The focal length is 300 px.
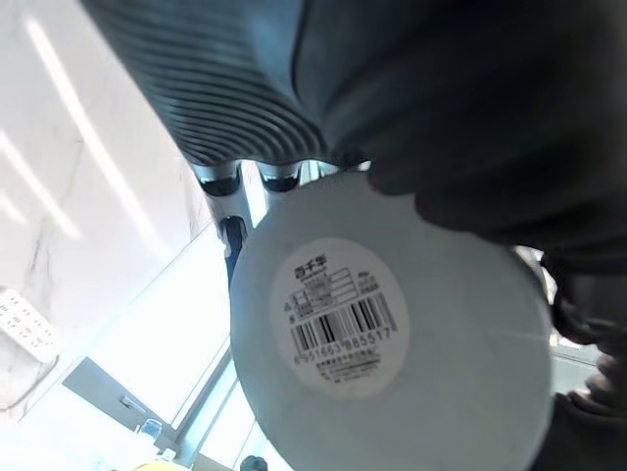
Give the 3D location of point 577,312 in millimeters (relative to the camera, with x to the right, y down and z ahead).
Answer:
(58, 16, 67)

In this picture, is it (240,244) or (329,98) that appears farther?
(240,244)

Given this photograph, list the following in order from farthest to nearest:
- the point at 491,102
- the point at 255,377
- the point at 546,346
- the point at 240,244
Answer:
the point at 240,244
the point at 255,377
the point at 546,346
the point at 491,102

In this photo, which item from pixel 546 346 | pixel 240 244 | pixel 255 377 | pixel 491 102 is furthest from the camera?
pixel 240 244

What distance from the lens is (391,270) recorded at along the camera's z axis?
2.80 inches

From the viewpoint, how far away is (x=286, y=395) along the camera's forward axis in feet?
0.28

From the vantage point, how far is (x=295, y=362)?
8.6 cm

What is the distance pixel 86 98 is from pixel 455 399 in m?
0.73

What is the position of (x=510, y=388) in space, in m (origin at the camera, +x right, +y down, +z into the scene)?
(0.045, 0.034, 0.070)

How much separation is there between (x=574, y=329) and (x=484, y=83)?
2.59 inches

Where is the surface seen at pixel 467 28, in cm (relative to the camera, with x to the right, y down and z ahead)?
(1.7, -2.5, 3.5)

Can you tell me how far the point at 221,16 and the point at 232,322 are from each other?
0.267 feet

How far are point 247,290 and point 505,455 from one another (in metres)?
0.08

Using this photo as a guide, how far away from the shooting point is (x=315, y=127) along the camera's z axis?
64mm

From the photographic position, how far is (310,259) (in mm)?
83

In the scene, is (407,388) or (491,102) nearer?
(491,102)

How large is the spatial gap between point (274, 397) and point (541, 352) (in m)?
0.07

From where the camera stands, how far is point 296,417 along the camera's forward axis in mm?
84

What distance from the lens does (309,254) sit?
0.272 feet

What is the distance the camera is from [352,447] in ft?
0.26

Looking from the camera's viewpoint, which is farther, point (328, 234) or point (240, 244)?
point (240, 244)

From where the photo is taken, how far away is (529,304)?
0.07 metres

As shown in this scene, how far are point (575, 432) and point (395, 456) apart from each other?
0.05 metres
